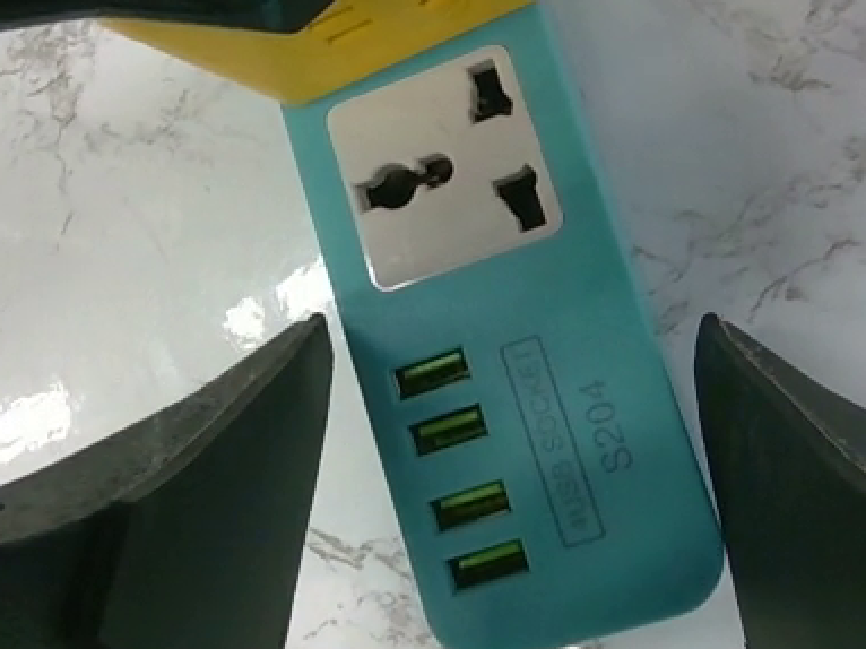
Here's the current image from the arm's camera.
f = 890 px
Which has the narrower real-world width, the white plug near (439, 148) or the teal USB block near (555, 505)? Answer: The white plug
Measured from the camera's view, what's the offset of the teal USB block near (555, 505) from the white plug near (439, 148) in left/right, up/down and forward/back? Answer: 19 millimeters right, then 56 millimeters down, then 8 millimeters back
